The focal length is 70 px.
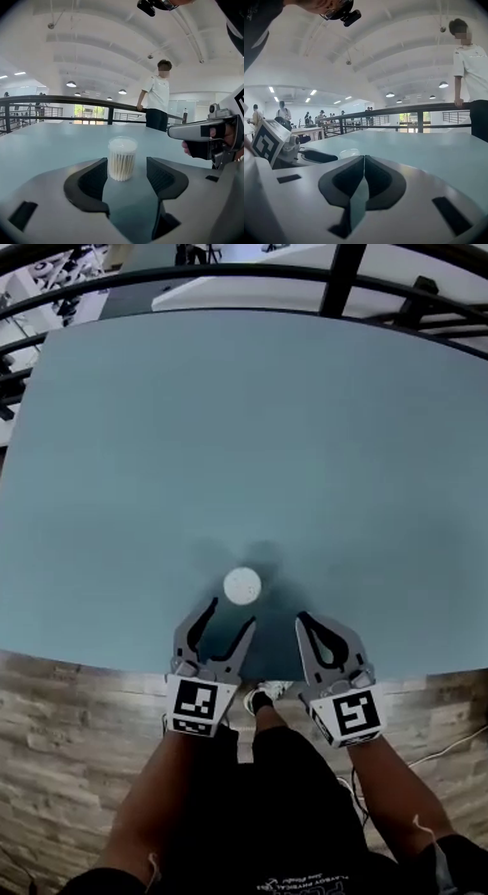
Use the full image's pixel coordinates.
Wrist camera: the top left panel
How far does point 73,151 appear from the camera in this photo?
233 mm

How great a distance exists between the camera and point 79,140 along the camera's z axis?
32.7 centimetres

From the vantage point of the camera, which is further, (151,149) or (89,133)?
(89,133)

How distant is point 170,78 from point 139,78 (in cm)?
232.6

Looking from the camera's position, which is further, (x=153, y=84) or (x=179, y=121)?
(x=179, y=121)

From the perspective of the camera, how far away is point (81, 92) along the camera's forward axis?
608.6cm

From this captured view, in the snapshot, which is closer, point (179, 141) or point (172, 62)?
point (179, 141)

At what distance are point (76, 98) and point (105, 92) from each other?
6574 millimetres

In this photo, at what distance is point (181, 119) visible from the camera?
2192 mm

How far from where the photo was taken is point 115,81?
5.188m

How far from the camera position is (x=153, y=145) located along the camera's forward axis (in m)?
0.364

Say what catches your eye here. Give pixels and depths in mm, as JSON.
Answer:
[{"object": "cotton swab container", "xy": [122, 159], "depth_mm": 131}]

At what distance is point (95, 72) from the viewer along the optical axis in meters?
4.140

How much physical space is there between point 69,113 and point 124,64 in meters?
6.025

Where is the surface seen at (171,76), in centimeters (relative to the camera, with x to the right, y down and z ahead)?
(256.4, -243.7, 287.2)

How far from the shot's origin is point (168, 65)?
0.867m

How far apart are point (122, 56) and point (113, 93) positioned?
4172mm

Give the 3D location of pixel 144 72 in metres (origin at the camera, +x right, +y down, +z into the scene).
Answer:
(1.362, -3.186, 3.896)
